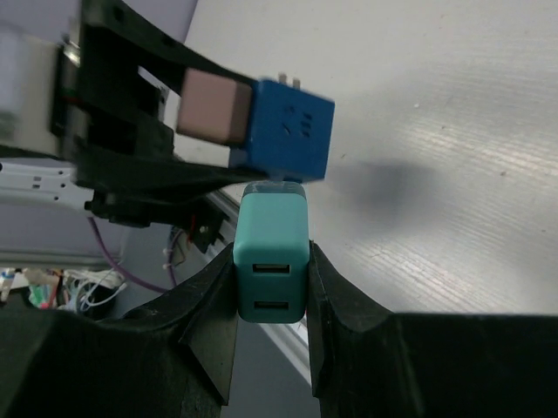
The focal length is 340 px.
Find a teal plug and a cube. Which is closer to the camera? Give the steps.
Teal plug: pixel (271, 257), depth ~ 11.3 cm
Cube: pixel (288, 131), depth ~ 22.9 cm
Depths: 11.3 < 22.9
Answer: teal plug
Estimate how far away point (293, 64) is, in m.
0.43
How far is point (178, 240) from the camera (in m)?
0.59
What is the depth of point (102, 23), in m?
0.18
